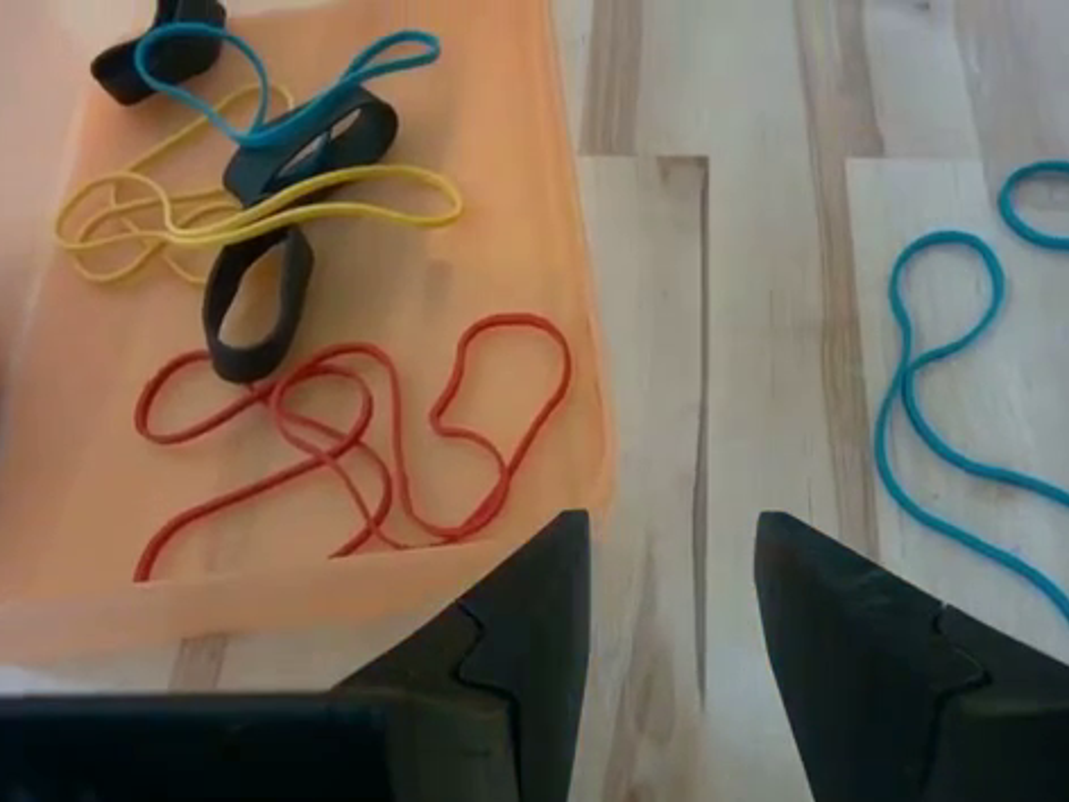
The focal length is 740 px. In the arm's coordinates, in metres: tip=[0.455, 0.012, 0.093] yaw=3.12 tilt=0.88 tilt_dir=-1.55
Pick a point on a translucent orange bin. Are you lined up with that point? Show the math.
Translucent orange bin: pixel (5, 128)
Where the gripper would land if lowered vertically: (666, 656)
Error right in the image ~ -0.230 m
Error up in the image ~ 0.181 m
Image right, in the arm's axes = (cos(yaw), sin(yaw)) = (cos(3.12), sin(3.12)) = (-1.000, 0.022)
Image up, in the arm's axes = (-sin(yaw), cos(yaw)) = (-0.022, -1.000)
Move = error right * image right + error up * image up = -0.230 * (-1.000, 0.022) + 0.181 * (-0.022, -1.000) = (0.226, -0.186) m
Goal = tip + move = (0.455, 0.012) + (0.226, -0.186) = (0.681, -0.174) m
Distance to move = sqrt(0.226**2 + (-0.186)**2) = 0.293 m
Lined up (within 0.02 m)? 0.293 >= 0.02, so no
